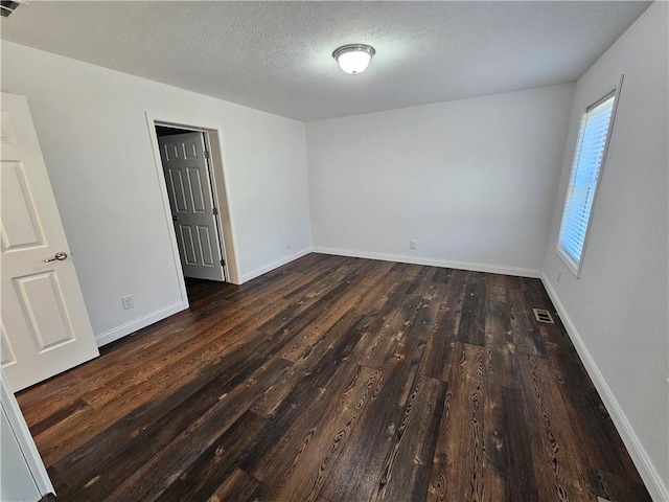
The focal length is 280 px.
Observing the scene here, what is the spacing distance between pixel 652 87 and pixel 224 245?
4141 mm

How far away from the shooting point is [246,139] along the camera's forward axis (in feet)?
12.4

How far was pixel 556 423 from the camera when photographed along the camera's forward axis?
5.34ft

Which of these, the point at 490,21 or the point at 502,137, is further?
the point at 502,137

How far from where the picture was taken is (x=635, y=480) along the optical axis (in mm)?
1313

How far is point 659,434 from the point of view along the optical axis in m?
1.26

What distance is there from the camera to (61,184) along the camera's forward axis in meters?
2.17

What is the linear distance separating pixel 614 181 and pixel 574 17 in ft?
3.66

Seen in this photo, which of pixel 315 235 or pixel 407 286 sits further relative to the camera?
pixel 315 235

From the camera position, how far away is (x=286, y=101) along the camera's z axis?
353cm

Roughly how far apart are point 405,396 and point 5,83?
3.43m

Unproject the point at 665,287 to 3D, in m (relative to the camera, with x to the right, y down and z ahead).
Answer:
(1.59, 0.17, 1.33)

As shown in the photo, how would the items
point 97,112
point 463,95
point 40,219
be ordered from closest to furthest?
point 40,219 < point 97,112 < point 463,95

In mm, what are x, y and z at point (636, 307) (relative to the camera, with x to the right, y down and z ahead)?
(1691, 319, 1549)

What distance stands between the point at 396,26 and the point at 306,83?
4.19 ft

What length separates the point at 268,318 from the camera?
9.66 feet

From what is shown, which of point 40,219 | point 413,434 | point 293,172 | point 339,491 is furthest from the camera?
point 293,172

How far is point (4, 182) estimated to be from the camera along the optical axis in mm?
1816

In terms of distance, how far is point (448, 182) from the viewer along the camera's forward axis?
4.04 m

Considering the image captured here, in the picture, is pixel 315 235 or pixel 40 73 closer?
pixel 40 73

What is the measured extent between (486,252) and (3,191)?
16.2ft

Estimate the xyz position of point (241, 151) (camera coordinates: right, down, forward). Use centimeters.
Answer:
(-125, -135, 373)

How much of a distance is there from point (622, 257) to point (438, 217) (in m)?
2.57
